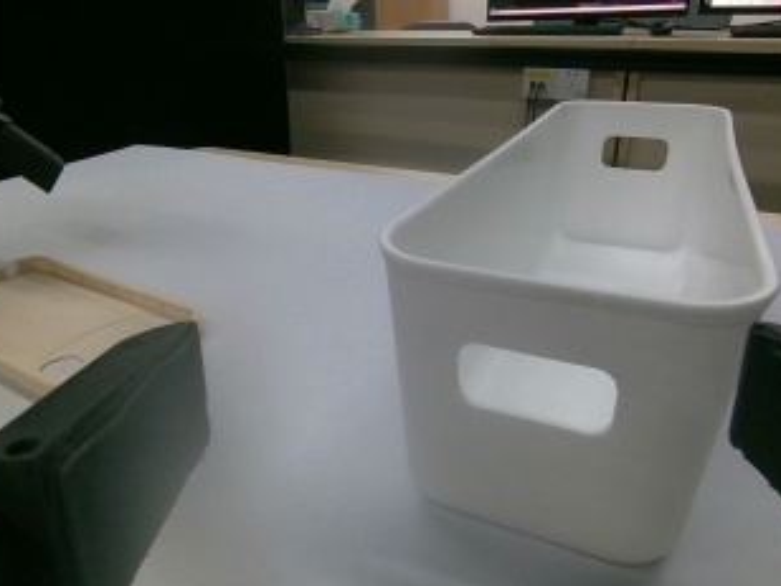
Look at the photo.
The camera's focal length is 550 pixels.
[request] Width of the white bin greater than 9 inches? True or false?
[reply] False
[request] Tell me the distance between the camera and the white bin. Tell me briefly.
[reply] About 5.8 inches.
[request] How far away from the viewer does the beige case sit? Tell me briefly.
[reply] Roughly 12.2 inches.
